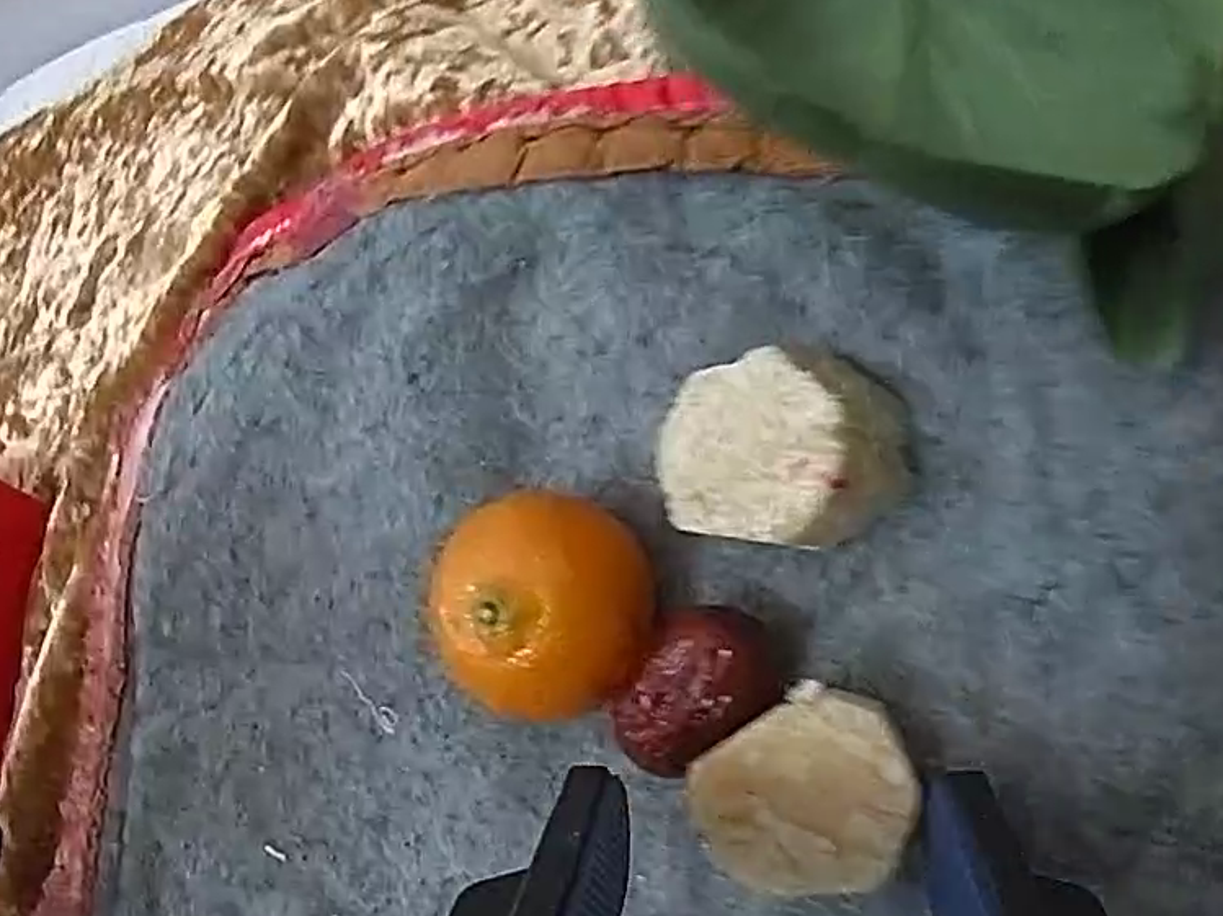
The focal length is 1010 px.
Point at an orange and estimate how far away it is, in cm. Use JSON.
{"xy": [542, 590], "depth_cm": 13.8}
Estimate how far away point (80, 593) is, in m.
0.201
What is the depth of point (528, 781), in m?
0.155
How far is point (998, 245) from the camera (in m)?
0.139
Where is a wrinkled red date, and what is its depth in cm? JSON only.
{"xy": [706, 680], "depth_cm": 13.7}
